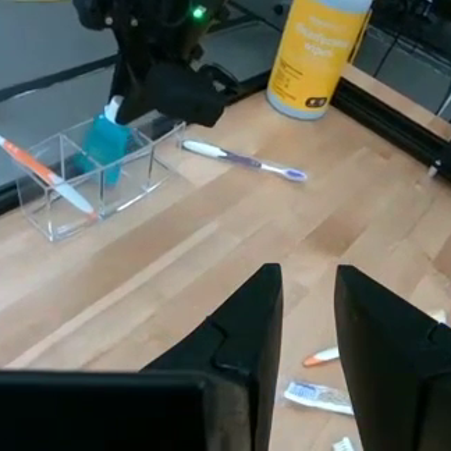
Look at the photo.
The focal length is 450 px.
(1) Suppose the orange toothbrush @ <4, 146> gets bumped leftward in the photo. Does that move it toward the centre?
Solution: no
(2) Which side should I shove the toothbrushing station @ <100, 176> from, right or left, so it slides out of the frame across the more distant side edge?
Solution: left
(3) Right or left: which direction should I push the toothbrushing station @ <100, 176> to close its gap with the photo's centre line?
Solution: right
